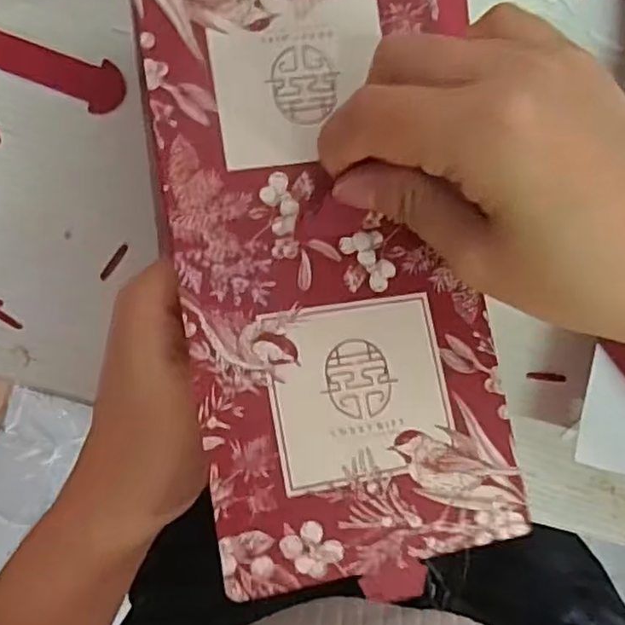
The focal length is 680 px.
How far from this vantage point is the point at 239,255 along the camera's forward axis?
0.216 m

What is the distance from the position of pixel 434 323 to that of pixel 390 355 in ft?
0.064

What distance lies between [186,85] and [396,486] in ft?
0.467

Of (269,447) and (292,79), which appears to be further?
(292,79)

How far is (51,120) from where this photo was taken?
11.20 inches

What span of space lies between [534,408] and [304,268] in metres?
0.135

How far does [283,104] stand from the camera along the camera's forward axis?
22.3cm

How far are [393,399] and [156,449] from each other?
76 mm

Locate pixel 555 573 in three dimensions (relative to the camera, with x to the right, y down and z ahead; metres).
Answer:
(0.168, 0.181, 0.462)

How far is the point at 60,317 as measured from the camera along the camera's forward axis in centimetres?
27.7

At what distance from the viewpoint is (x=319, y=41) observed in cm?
22.5

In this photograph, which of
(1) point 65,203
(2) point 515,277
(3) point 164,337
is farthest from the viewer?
(1) point 65,203

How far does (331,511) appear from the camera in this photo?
0.664 feet

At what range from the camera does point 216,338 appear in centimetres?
20.8

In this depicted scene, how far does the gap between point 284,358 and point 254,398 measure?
0.016m

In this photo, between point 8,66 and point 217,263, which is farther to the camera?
point 8,66

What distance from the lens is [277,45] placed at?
0.223 metres

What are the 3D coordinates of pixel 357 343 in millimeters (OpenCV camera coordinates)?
(14, 10, 216)

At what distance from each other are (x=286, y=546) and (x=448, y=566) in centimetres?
28.5

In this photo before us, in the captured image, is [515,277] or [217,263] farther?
[217,263]

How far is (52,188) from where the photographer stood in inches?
11.13

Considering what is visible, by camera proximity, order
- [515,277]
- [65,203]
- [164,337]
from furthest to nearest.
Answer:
[65,203], [164,337], [515,277]

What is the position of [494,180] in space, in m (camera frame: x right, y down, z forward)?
(0.045, -0.033, 0.170)
